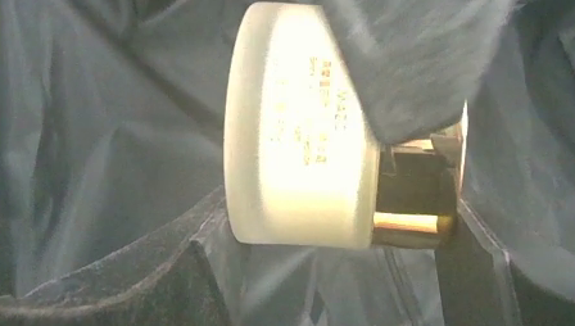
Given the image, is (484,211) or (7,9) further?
(7,9)

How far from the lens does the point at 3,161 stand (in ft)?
0.73

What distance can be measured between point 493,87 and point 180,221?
1.100 feet

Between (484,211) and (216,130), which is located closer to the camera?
(484,211)

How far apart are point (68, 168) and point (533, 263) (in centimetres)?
19.9

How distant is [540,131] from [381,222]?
1.067ft

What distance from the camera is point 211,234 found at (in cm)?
10.3

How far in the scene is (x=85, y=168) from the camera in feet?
0.78

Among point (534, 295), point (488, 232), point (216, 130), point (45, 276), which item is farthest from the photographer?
point (216, 130)

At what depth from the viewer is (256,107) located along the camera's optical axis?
10.5 centimetres

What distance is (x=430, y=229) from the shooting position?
106 millimetres

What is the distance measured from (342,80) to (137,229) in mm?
171

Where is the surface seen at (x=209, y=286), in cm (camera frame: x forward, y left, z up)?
(7.9, 1.0, -1.7)

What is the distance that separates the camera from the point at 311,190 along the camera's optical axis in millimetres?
106

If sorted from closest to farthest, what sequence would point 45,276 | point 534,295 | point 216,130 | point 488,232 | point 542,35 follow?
point 534,295 < point 488,232 < point 45,276 < point 216,130 < point 542,35

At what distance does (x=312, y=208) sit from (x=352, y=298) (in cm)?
22.4

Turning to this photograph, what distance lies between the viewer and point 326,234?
11.0cm

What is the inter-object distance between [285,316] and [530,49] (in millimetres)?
276

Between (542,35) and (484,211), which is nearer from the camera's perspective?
(484,211)

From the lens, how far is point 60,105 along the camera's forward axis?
24.2 cm

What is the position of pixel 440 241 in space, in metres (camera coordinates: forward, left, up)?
(0.095, -0.027, -0.014)

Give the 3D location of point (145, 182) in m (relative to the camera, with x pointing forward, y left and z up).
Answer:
(0.254, 0.061, -0.008)

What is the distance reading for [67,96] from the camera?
0.24 metres
